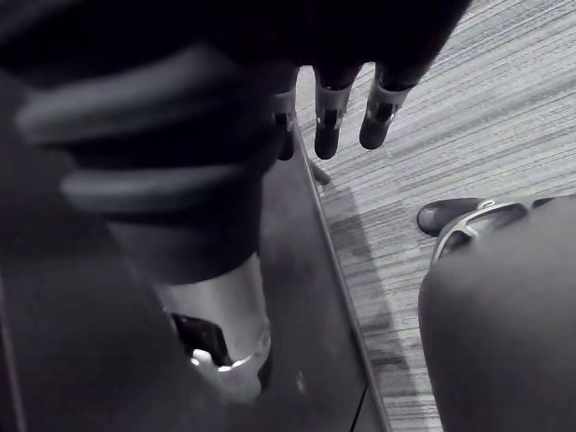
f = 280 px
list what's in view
Black and silver robot fingers, a dark flat surface, the floor, a caster-like wheeled base and a smooth grey rounded shape on the right.
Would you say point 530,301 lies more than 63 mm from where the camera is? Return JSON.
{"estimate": true}
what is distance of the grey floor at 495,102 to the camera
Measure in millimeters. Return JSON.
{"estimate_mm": 510}
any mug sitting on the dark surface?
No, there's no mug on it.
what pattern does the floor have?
streaky light and dark grey lines
